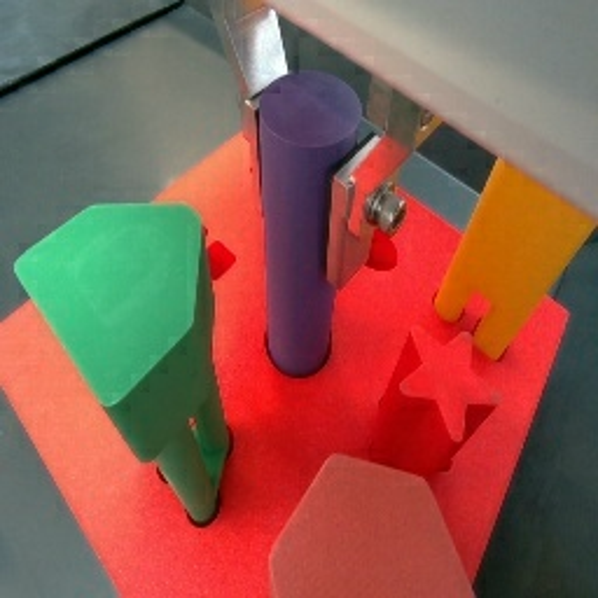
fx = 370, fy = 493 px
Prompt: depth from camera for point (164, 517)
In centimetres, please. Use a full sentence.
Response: The depth of point (164, 517) is 15.2 cm.

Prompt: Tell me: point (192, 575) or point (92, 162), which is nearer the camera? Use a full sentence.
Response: Of point (192, 575) and point (92, 162), nearest the camera position is point (192, 575).

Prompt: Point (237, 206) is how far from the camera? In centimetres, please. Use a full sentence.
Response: Relative to the camera, point (237, 206) sits at a depth of 23.3 cm.

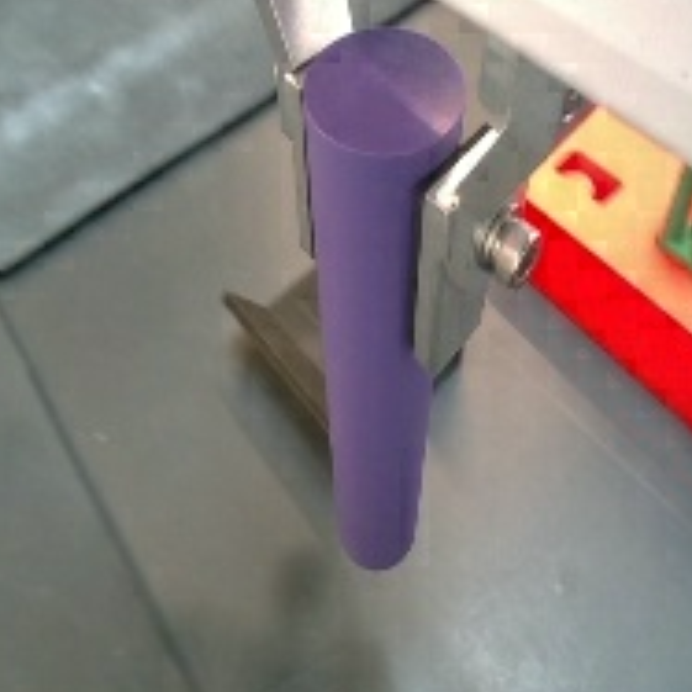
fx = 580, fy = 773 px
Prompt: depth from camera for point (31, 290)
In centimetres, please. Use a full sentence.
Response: The depth of point (31, 290) is 45.6 cm.

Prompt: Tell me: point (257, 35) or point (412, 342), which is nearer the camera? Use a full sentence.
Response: Of point (257, 35) and point (412, 342), nearest the camera position is point (412, 342).

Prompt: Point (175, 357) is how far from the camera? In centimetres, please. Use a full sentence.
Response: Relative to the camera, point (175, 357) sits at a depth of 40.9 cm.

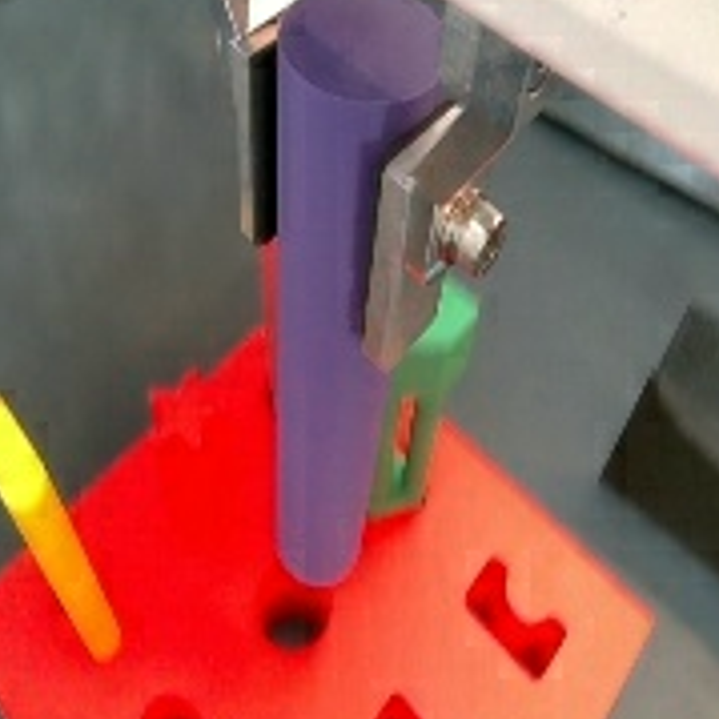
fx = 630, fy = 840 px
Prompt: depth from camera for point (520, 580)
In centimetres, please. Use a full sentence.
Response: The depth of point (520, 580) is 30.2 cm.

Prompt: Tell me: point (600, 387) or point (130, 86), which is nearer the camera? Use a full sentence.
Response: Of point (600, 387) and point (130, 86), nearest the camera position is point (130, 86).

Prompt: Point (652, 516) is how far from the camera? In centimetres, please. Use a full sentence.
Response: Relative to the camera, point (652, 516) sits at a depth of 37.9 cm.

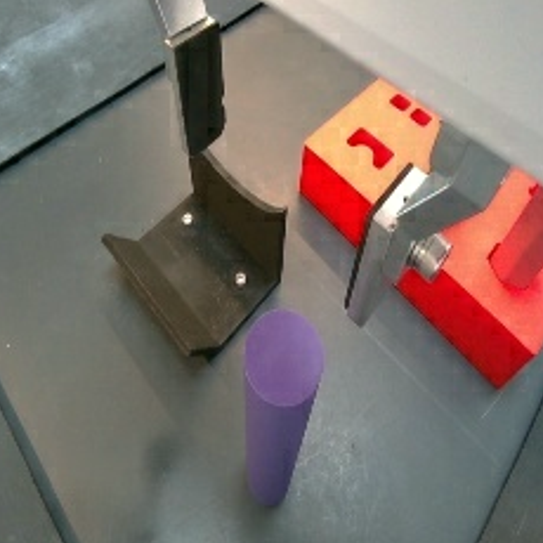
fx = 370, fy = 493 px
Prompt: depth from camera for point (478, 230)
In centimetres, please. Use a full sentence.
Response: The depth of point (478, 230) is 31.5 cm.

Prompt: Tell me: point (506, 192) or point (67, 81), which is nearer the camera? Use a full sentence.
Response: Of point (506, 192) and point (67, 81), nearest the camera position is point (506, 192).

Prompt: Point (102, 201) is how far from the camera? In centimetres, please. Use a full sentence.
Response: Relative to the camera, point (102, 201) sits at a depth of 38.0 cm.

